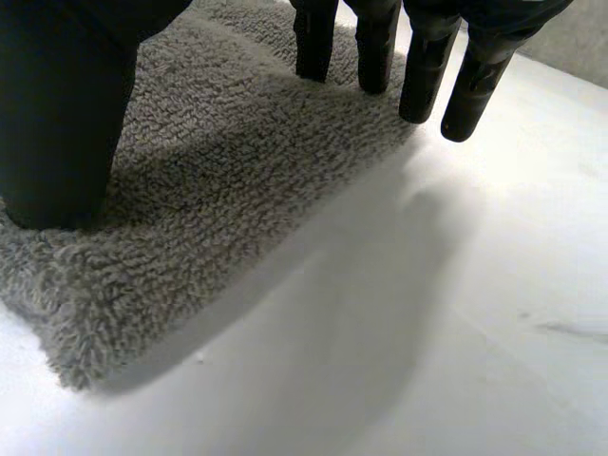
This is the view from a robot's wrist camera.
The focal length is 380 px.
Camera distance of pixel (520, 416) in mm? Digits only.
108

If I drew a straight line from pixel (230, 150) to pixel (182, 419), how long would it be in mm? Digits only.
133

Give an estimate of the distance between pixel (249, 425) and pixel (299, 334). Give it in mm. Digits only.
30

Determine whether pixel (230, 150) is positioned farther from the camera than pixel (418, 415).
yep

Measured from the camera, is pixel (182, 419) farther than pixel (299, 334)?
nope

What's the depth of pixel (233, 290) in this frame in mm? Digits only.
121

In this image, is pixel (249, 425) over 64 millimetres away from the camera?
yep

